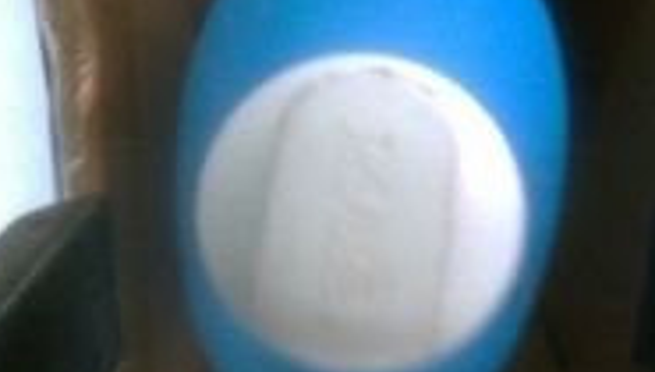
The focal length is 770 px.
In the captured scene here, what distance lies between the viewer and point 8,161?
0.280 m

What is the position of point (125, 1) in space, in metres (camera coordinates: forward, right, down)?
(0.123, -0.032, -0.029)

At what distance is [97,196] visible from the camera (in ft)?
0.302

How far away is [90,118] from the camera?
110mm

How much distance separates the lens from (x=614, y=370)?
0.147m

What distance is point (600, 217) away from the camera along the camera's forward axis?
0.529 ft

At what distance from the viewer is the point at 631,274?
0.138 m

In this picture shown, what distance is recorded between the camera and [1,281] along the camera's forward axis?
2.86 inches

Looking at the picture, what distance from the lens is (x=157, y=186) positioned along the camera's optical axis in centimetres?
13.8

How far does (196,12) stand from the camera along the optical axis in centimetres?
16.5
